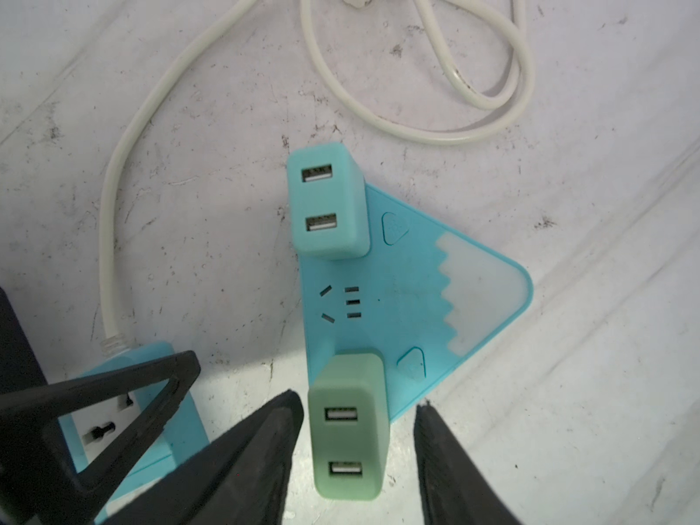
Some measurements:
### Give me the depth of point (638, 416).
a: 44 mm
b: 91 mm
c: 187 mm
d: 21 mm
c

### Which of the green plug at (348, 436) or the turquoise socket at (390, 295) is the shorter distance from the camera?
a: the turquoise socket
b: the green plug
b

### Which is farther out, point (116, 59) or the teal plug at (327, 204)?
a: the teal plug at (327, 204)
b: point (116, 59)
b

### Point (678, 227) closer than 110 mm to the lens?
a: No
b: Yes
a

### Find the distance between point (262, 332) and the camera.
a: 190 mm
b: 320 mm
a

